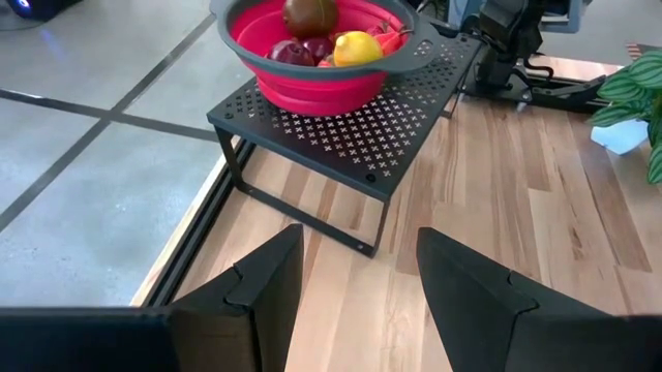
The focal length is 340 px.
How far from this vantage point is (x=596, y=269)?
405 mm

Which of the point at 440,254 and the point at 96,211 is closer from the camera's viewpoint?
the point at 440,254

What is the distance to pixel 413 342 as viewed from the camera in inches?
13.79

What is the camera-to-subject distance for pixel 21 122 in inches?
73.02

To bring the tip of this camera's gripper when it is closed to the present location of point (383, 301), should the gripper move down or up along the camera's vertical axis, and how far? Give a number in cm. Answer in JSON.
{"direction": "down", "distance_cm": 10.7}

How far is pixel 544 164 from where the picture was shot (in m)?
0.515

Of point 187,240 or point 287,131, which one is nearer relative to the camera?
point 287,131

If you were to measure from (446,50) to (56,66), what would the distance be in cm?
273.3

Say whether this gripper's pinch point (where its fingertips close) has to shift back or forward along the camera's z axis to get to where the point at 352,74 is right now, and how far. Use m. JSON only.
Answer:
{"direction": "forward", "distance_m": 0.177}

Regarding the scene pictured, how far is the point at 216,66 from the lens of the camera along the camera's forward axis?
2213mm

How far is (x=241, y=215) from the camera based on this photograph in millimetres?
448

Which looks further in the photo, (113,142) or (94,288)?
(113,142)

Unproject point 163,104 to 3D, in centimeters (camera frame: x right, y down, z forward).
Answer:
(-99.2, -49.6, 195.3)

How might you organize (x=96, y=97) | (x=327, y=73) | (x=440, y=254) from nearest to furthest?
(x=440, y=254)
(x=327, y=73)
(x=96, y=97)

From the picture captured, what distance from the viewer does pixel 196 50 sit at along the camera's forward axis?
234.5cm

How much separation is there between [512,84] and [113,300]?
1.424 metres

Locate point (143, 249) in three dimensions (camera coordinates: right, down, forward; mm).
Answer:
(-771, 244, 1351)

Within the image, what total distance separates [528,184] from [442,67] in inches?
8.61

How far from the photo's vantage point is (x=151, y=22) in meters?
2.599

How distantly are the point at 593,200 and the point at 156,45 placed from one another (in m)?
2.724

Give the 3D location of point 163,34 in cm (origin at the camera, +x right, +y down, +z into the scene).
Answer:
(-126.8, -116.1, 248.8)

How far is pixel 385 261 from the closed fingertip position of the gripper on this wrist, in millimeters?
312

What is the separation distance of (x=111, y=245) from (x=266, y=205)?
1238 mm

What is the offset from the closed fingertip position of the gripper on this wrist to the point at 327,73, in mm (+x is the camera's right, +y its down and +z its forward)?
(-15, -116, 171)

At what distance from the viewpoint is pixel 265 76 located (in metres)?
0.309

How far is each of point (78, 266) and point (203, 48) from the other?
1683 mm

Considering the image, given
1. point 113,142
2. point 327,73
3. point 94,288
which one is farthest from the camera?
point 113,142
